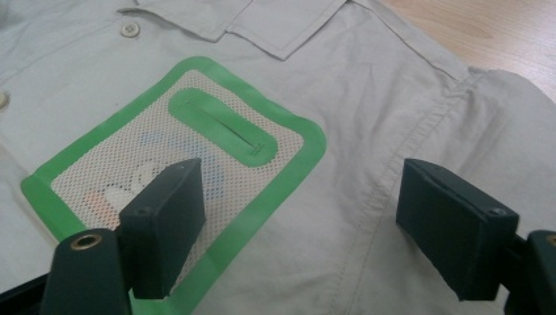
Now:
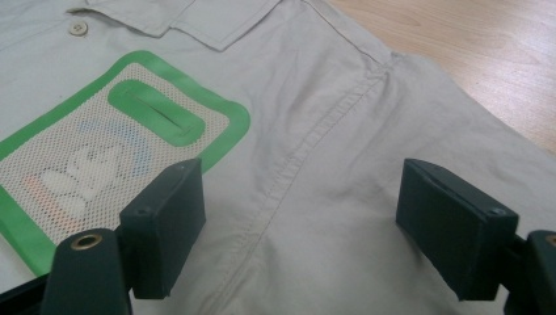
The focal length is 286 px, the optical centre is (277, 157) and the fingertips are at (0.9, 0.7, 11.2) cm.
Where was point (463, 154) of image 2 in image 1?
out of view
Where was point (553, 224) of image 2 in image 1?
out of view
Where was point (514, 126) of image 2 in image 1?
out of view
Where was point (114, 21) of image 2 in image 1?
[168, 23]
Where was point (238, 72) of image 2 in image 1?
[305, 85]
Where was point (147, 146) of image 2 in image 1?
[218, 165]
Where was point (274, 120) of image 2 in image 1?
[356, 143]
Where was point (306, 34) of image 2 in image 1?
[374, 46]
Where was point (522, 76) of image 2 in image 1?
out of view
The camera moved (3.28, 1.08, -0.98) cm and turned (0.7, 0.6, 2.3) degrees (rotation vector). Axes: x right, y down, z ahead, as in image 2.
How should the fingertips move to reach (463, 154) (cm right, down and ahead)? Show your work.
Same point in image 1: out of view, so can't triangulate
Depth by eye ≈ 12.6 cm
Right of the camera = (x − centre x) × depth ÷ focal length = (463 − 277) × 12.6 ÷ 286 = 8.2 cm
Down from the camera = (y − centre y) × depth ÷ focal length = (154 − 157) × 12.6 ÷ 286 = -0.1 cm
Offset = (right, down, depth) − fingertips = (8.2, -0.1, 12.6) − (0.9, 0.7, 11.2) = (7.3, -0.8, 1.4) cm
Between the fingers? no
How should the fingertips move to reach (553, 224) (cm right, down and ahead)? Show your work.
Same point in image 1: out of view, so can't triangulate
Depth by eye ≈ 10.7 cm
Right of the camera = (x − centre x) × depth ÷ focal length = (553 − 277) × 10.7 ÷ 286 = 10.3 cm
Down from the camera = (y − centre y) × depth ÷ focal length = (224 − 157) × 10.7 ÷ 286 = 2.5 cm
Offset = (right, down, depth) − fingertips = (10.3, 2.5, 10.7) − (0.9, 0.7, 11.2) = (9.4, 1.8, -0.5) cm
Between the fingers? no
